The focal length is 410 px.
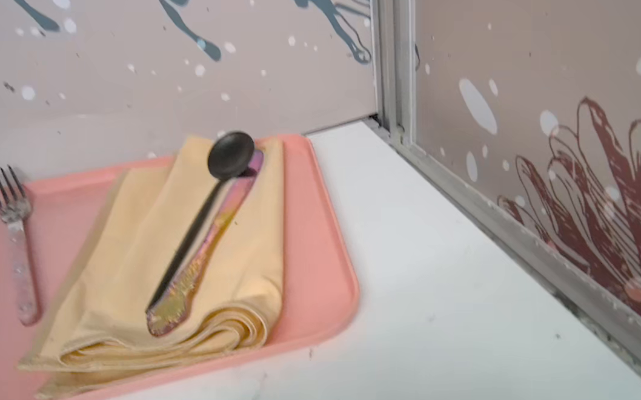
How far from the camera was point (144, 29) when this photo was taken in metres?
0.43

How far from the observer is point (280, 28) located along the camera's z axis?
46.9cm

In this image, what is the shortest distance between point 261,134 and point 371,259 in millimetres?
267

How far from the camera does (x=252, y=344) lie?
23.5cm

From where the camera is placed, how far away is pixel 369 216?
33.9cm

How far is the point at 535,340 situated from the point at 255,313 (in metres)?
0.16

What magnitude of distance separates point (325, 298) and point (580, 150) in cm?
21.2

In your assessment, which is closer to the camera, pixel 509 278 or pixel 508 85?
pixel 509 278

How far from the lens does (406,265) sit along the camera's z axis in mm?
286

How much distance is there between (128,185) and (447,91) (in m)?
0.33

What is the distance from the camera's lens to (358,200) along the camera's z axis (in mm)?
358

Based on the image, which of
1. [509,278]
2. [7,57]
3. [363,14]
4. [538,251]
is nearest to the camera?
[509,278]

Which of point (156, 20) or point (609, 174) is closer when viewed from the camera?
point (609, 174)

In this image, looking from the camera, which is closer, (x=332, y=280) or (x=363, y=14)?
(x=332, y=280)

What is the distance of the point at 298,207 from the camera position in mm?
350

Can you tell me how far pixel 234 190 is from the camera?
0.38m

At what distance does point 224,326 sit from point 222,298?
3.0 cm

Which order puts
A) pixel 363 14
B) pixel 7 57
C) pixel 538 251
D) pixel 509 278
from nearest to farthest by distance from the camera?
pixel 509 278 → pixel 538 251 → pixel 7 57 → pixel 363 14

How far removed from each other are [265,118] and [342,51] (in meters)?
0.12

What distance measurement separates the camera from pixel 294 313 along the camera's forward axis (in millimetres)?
262

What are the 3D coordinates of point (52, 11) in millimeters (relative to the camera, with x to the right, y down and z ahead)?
(-241, -157, 406)

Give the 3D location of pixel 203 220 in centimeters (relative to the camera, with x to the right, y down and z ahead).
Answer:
(-9.6, 1.8, 35.0)

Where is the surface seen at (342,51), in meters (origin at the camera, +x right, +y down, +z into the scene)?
(0.029, -0.162, 0.500)
